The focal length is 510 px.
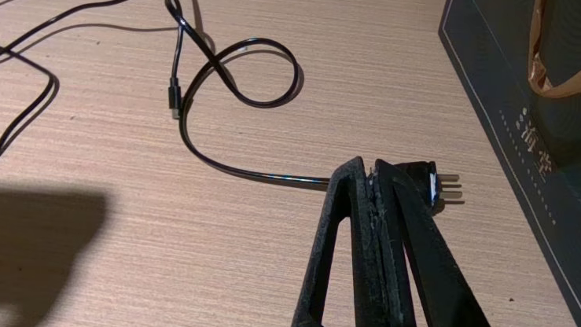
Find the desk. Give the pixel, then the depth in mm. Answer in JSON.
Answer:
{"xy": [58, 302], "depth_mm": 276}

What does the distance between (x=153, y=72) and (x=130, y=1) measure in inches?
3.60

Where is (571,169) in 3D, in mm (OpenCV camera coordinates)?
(144, 3, 251)

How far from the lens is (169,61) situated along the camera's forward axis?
1.294 feet

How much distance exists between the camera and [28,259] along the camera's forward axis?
0.294 metres

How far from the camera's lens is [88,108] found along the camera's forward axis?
0.367 m

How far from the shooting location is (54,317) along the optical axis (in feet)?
0.890

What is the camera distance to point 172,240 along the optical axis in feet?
0.978

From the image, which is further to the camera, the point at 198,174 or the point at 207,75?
the point at 207,75

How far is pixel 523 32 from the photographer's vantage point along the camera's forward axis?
0.282m

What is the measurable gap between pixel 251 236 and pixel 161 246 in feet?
0.170

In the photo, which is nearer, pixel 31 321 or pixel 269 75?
pixel 31 321

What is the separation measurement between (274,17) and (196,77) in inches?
3.46

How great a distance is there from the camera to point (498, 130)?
32.4cm

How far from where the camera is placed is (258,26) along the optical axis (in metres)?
0.417

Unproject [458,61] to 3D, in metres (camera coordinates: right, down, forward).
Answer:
(0.124, -0.075, 0.373)

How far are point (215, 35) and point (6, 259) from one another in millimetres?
221

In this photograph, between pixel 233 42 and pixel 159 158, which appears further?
pixel 233 42
